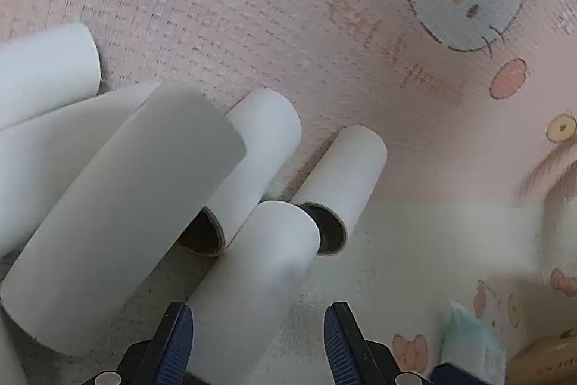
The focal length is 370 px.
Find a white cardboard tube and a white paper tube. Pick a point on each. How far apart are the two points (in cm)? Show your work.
White cardboard tube: at (335, 193), depth ≈ 20.8 cm
White paper tube: at (117, 220), depth ≈ 10.9 cm
Gap across the image ≈ 8.8 cm
Depth gap = 20.8 − 10.9 = 9.9 cm
Straight-line distance = √(gap across the image² + depth gap²) = √(8.8² + 9.9²) = 13.2 cm
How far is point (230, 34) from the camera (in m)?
0.200
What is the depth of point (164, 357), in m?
0.086
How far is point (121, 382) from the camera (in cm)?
7.4
